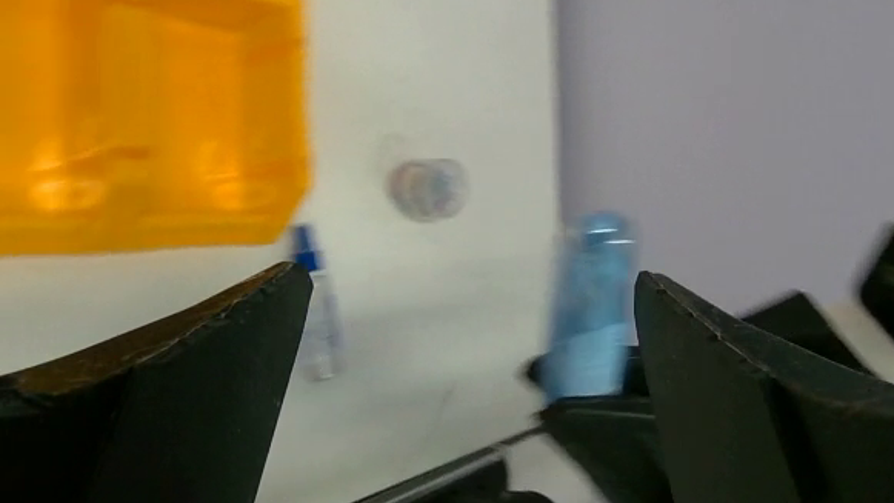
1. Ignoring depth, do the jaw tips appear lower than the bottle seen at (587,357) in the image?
no
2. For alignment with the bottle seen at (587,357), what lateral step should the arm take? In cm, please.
right: 3.4 cm
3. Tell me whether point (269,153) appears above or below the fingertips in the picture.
above
